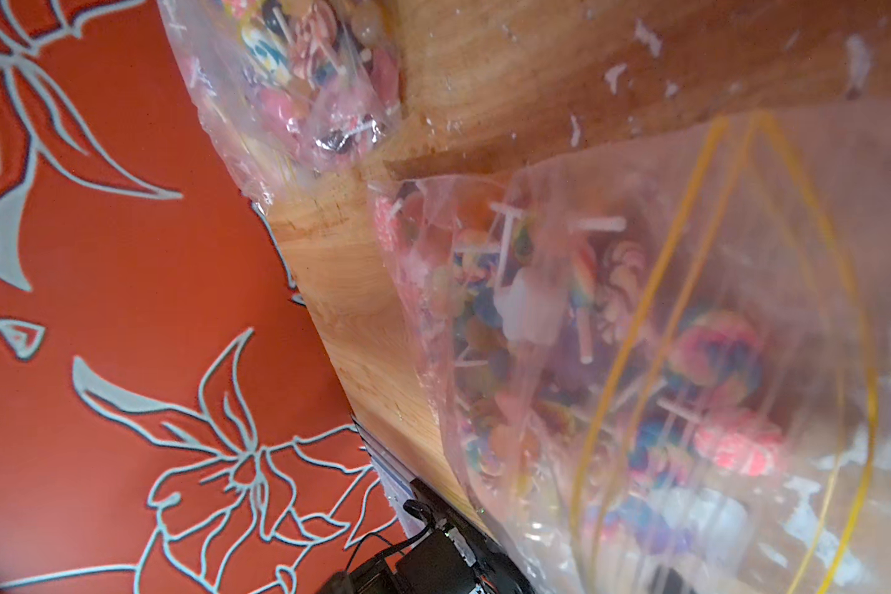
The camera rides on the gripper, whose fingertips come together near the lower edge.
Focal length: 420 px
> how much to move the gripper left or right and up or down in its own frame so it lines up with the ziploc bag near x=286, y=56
Move the gripper 9.4 cm left and 11.3 cm up.
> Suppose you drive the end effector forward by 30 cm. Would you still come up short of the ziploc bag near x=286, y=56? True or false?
false
